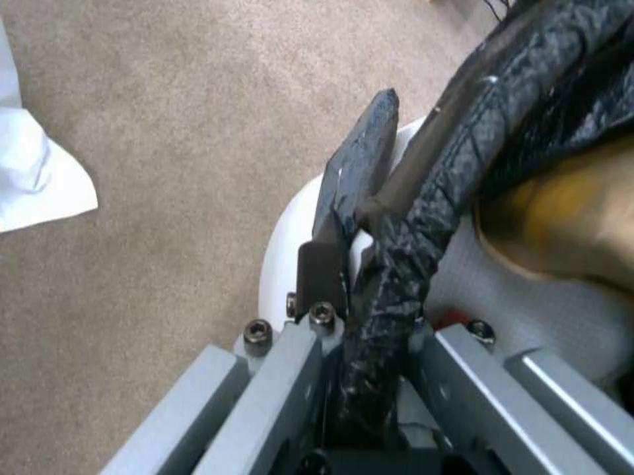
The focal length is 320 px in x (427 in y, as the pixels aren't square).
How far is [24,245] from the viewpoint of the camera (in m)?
0.365

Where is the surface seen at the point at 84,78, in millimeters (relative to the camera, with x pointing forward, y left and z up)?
(457, 327, 167)

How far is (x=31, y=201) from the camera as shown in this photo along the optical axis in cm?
37.8

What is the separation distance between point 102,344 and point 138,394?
5.9 cm

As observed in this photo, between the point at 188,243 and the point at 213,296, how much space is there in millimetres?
66

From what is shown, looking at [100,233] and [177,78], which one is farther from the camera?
[177,78]

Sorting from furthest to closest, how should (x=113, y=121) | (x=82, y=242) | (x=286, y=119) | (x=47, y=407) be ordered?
1. (x=286, y=119)
2. (x=113, y=121)
3. (x=82, y=242)
4. (x=47, y=407)

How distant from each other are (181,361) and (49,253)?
6.95 inches

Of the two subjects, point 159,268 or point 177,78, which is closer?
point 159,268

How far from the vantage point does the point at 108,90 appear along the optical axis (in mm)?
469

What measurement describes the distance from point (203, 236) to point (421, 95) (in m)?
0.682

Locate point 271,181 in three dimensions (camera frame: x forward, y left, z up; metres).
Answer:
(0.550, 0.073, 0.069)

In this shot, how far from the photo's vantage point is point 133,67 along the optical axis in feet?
1.639

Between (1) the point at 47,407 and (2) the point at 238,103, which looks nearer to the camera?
(1) the point at 47,407

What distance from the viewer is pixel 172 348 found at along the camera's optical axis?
399 mm

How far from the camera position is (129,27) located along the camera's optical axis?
51.9 centimetres

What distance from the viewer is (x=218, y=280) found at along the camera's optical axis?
45.2cm

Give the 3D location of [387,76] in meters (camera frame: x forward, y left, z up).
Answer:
(0.836, -0.189, 0.309)

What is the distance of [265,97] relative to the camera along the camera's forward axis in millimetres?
606

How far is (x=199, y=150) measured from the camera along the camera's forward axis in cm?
50.5

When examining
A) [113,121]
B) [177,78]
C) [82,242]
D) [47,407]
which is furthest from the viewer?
[177,78]

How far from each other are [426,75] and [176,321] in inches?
33.13

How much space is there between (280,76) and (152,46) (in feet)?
0.752
